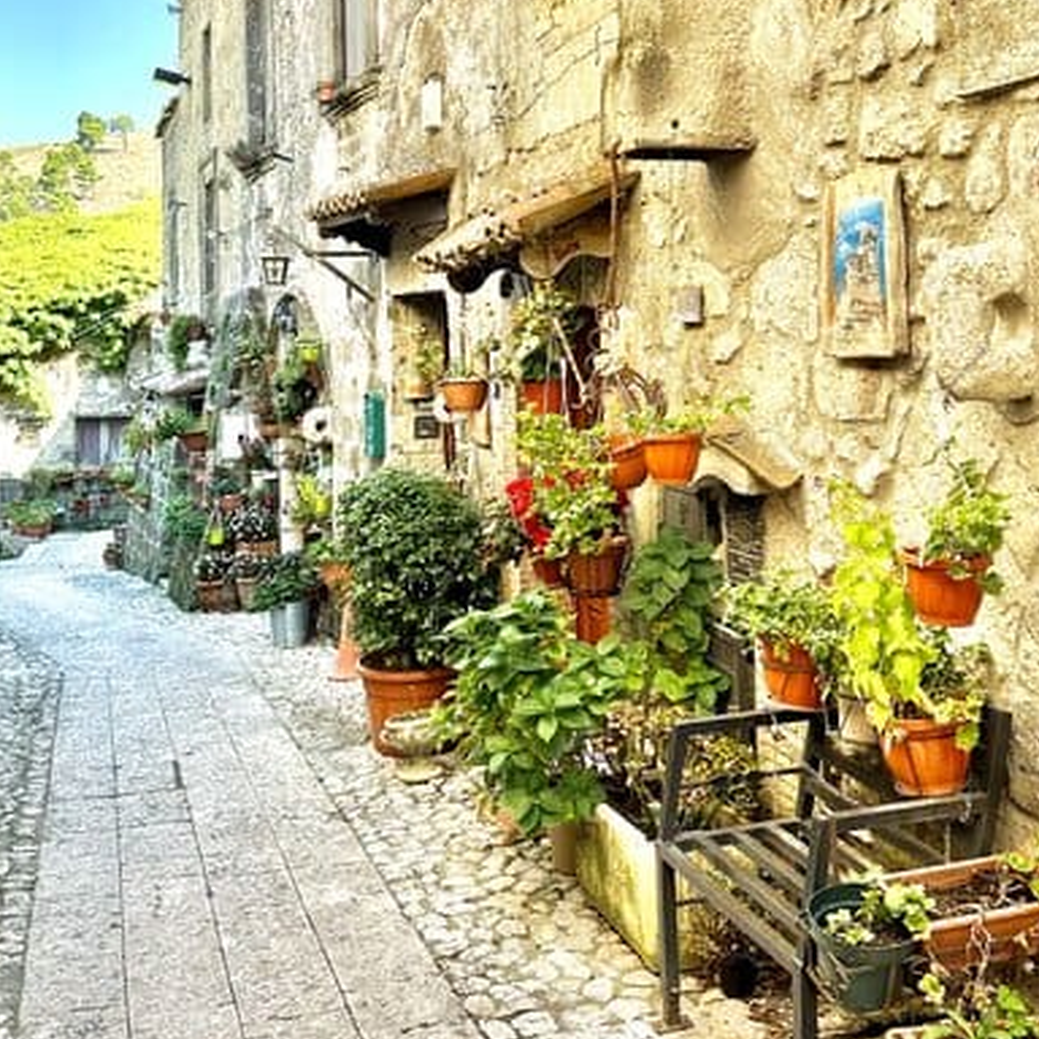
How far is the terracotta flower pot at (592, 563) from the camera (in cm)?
578.1
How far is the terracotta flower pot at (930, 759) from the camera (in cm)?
357.2
